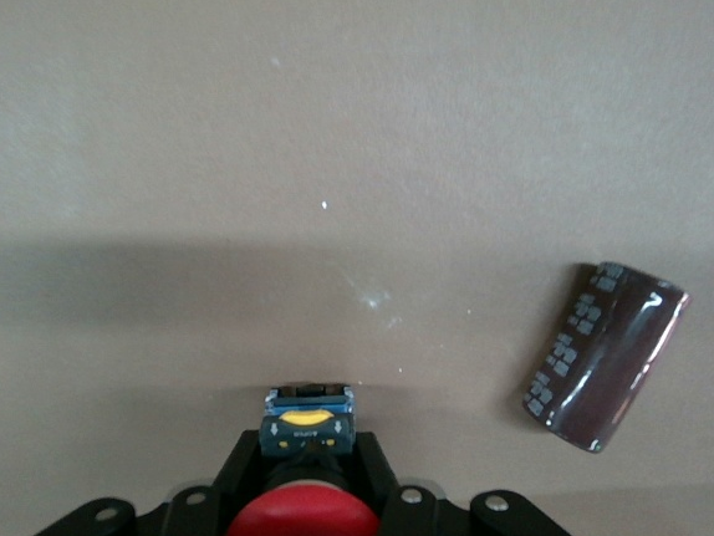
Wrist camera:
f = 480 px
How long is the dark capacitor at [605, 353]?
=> I'd put the dark capacitor at [605, 353] at 0.060 m.
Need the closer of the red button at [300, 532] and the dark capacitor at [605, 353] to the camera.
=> I'd say the red button.
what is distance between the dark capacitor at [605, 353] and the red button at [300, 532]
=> Roughly 0.114 m in a straight line.
